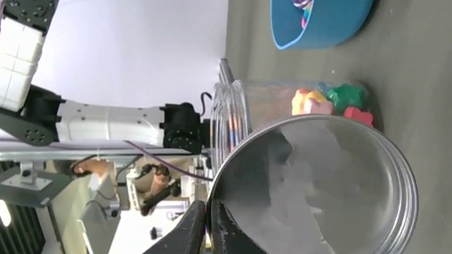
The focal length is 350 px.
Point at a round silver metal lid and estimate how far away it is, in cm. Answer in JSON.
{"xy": [320, 190], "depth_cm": 16.2}
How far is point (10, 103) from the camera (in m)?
0.574
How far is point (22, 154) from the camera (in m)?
1.018
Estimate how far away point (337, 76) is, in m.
0.277
